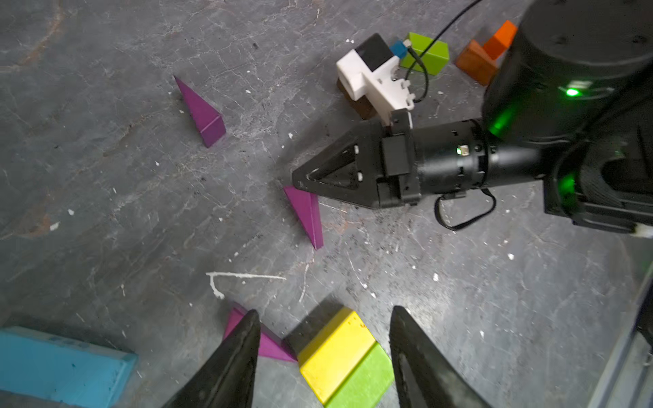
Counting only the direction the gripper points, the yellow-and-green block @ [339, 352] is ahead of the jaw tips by 46 mm.
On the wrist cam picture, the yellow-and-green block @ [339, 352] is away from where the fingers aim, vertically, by 98 mm down.
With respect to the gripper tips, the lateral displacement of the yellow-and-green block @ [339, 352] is 11 mm to the right.
